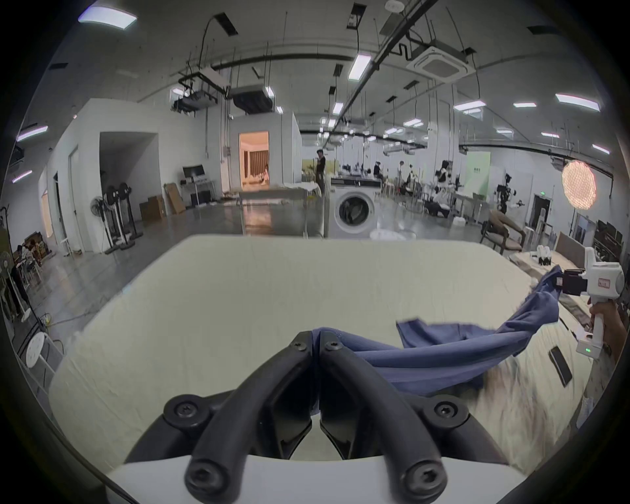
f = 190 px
Depth reading at point (412, 316)? (Unit: meters) Roughly is fine.
0.4 m
Which one is closer to the lens, point (207, 186) or point (348, 159), in this image?
point (207, 186)
Now find how far point (207, 186) is from point (446, 122). (Unit: meters) Roughly is fine.
9.0 m
How far apart are point (224, 380) and point (412, 316) in real space, point to point? (Unit: meters) Roughly is fine.
0.5 m
does point (181, 231) sit further than 1 m away from the lens
Answer yes or no.
yes
In terms of distance from the camera, by what margin does point (308, 253) exceed point (224, 380)? (Unit: meters) Roughly is fine.
0.5 m
How far back from the lens is point (446, 122)? (Unit: meters) Roughly is fine.
4.7 m
